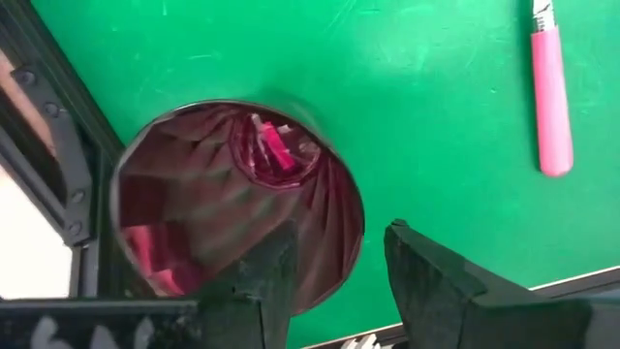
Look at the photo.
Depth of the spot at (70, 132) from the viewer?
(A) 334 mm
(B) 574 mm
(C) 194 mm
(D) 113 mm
C
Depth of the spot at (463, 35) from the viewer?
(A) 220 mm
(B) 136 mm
A
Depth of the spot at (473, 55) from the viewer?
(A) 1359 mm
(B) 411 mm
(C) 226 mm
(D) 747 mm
C
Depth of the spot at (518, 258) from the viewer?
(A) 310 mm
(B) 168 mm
A
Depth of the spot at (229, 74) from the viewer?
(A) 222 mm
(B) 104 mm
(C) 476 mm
A
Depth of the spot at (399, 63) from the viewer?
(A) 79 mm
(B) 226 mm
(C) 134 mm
B
